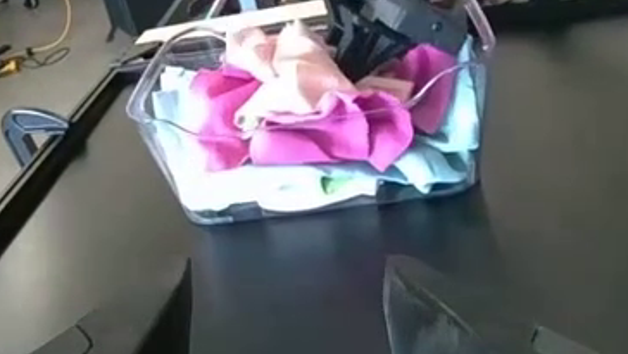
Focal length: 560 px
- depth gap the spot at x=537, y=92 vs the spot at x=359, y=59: 10.7 centimetres
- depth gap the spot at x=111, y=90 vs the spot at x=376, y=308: 34.8 centimetres
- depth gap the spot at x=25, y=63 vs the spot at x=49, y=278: 324.9 centimetres
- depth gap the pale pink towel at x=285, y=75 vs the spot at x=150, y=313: 30.2 centimetres
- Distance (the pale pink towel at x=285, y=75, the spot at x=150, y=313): 31.4 centimetres
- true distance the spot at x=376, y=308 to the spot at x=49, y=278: 26.3 centimetres
